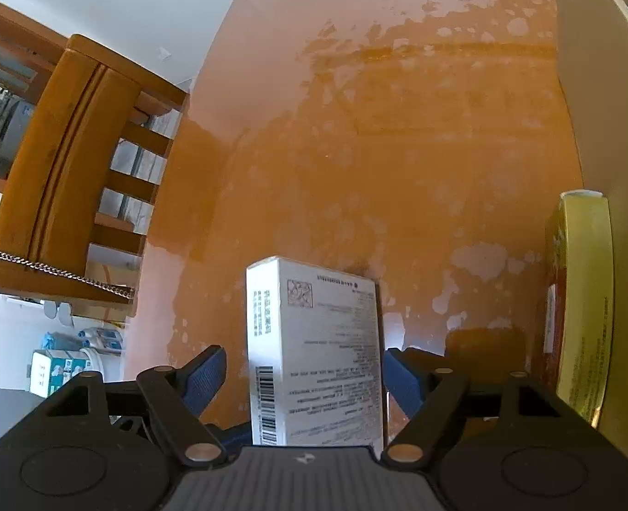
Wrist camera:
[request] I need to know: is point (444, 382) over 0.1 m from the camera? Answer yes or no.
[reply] no
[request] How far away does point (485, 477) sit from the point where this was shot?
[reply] approximately 0.044 m
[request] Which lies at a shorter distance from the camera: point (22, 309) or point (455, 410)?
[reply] point (455, 410)
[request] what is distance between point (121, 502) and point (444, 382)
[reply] approximately 0.079 m
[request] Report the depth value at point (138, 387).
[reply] approximately 0.077 m
